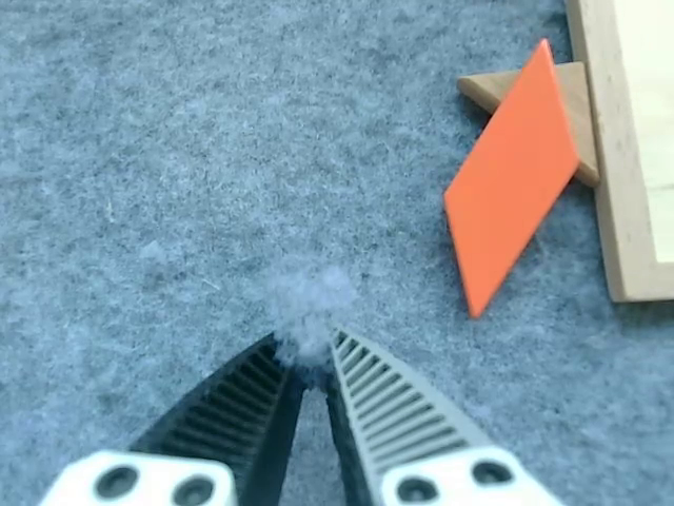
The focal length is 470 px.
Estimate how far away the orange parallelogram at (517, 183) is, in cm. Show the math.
Actual span: about 2.3 cm
Endpoints: (471, 153), (551, 206)
Apparent span = sqrt((551 - 471)^2 + (206 - 153)^2) = 96 px
Depth = focal length * actual span / apparent span = 470 * 2.3 / 96 = 11.3 cm
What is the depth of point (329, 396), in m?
0.110
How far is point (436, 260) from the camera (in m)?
0.129
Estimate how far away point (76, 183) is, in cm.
14.0
